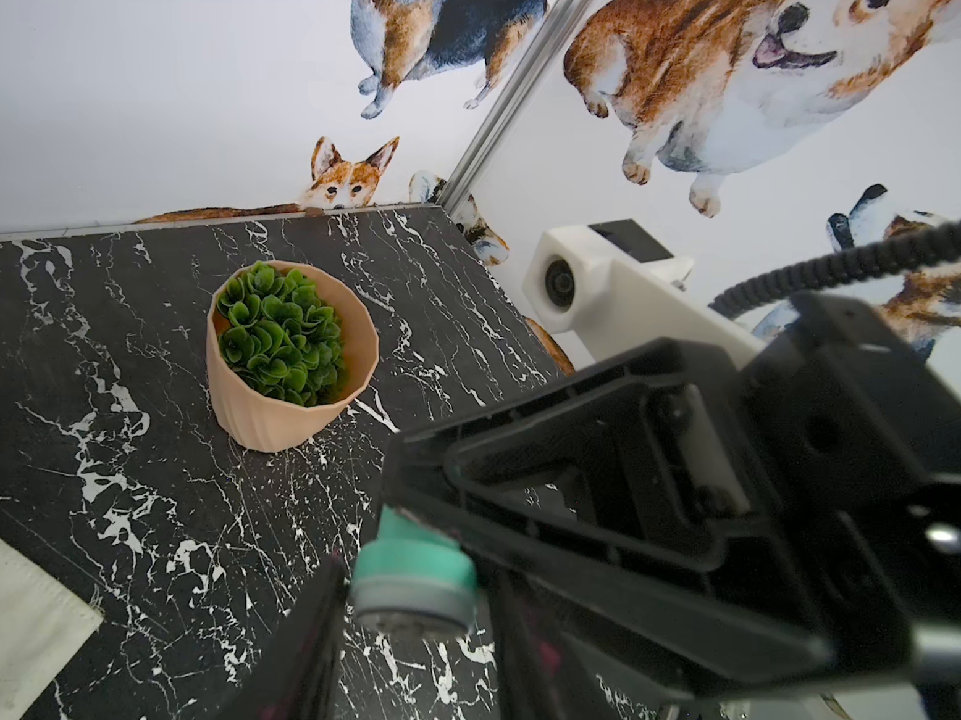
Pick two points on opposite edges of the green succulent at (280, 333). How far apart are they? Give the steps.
Physical size ~ 10.0 cm
Opposite edges: (219, 342), (340, 326)
Size in pixels = sqrt((340 - 219)**2 + (342 - 326)**2) = 122 px
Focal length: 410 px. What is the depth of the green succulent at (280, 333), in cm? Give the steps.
Distance from the camera = focal length * physical size / size in pixels = 410 * 10.0 / 122 = 33.6 cm
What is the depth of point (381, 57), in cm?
50.1
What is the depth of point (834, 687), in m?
0.07
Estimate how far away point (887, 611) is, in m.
0.07
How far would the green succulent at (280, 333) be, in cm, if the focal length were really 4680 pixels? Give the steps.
Distance from the camera = focal length * physical size / size in pixels = 4680 * 10.0 / 122 = 383.6 cm
